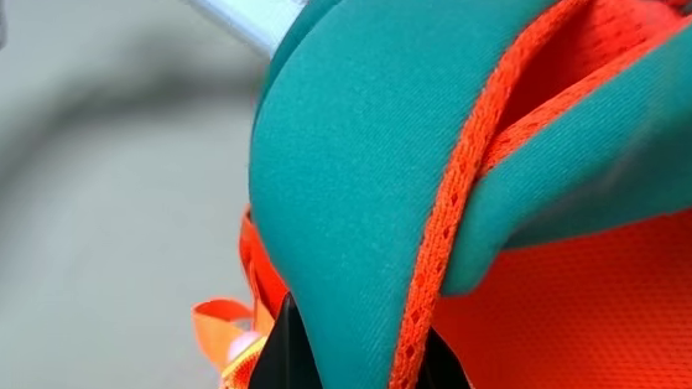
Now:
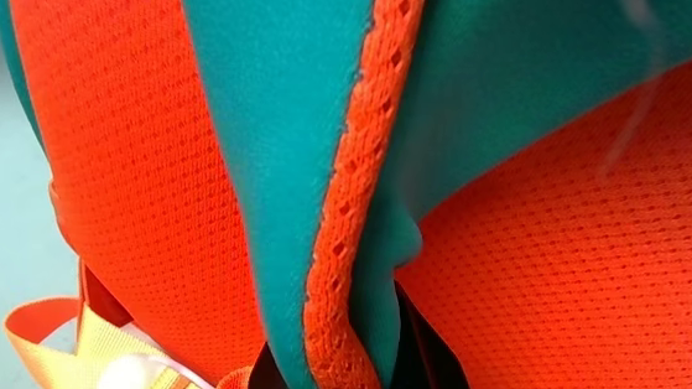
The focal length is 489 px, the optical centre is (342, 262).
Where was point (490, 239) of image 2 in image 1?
[545, 289]
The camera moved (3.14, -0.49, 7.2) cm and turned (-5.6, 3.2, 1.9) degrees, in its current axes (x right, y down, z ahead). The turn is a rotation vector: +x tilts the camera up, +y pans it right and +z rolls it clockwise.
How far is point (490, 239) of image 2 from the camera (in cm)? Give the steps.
Match in image 1: (545, 289)
Lens distortion: small
Corrected for the turn = (545, 289) rotated by (5.6, -3.2, -1.9) degrees = (514, 235)
Shift in x = 514 - 490 = 24 px
Pixels from centre = 514 - 342 = 172 px
Depth = (focal length × move right - pixels from centre × move ahead) / shift = (489 × 3.14 - 172 × 7.2) / 24 = (1535.46 - 1238.4) / 24 = 297.06 / 24 = 12.4 cm
